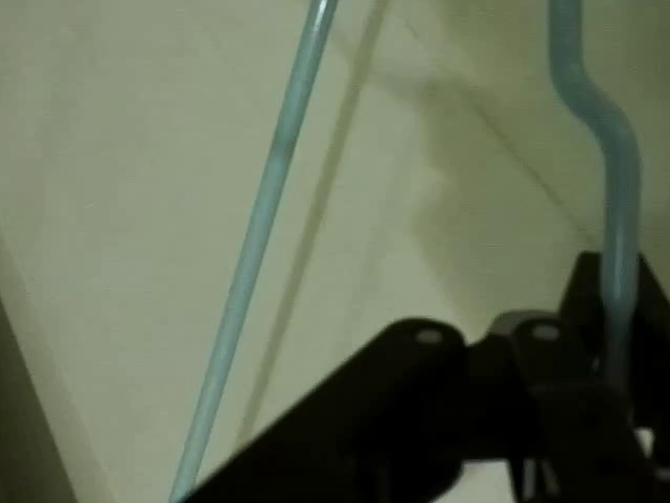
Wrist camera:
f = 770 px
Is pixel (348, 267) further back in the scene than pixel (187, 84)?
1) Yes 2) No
2
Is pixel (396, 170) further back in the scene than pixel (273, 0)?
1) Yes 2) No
2
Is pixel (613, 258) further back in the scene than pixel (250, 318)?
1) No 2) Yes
1
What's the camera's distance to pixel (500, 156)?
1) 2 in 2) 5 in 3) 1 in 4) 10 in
4
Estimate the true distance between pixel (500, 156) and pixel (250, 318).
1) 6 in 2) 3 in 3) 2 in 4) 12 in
1
